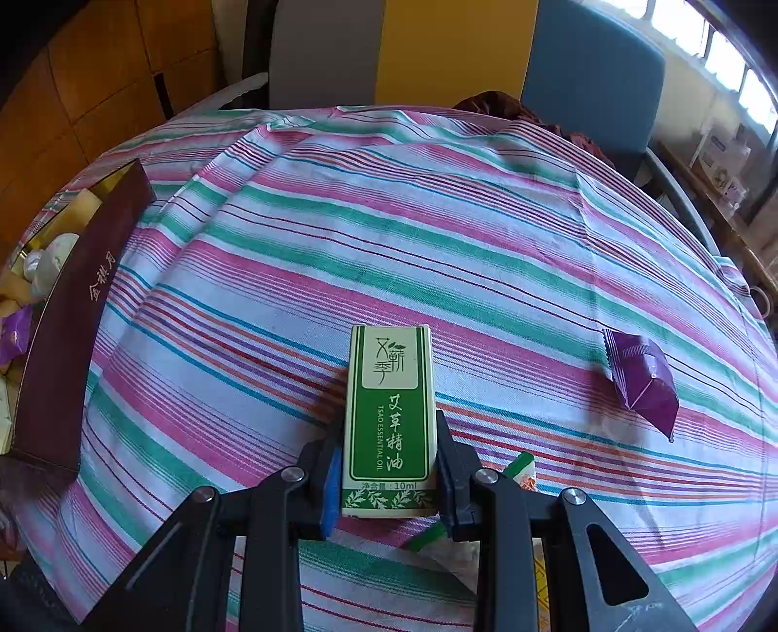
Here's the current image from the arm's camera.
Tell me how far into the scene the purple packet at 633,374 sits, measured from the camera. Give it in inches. Around 4.4 inches.
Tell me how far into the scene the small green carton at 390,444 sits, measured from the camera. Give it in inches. Around 3.7 inches.
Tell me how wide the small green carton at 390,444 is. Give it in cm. Around 3.0 centimetres.
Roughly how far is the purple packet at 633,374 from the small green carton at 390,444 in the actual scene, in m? Around 0.126 metres.
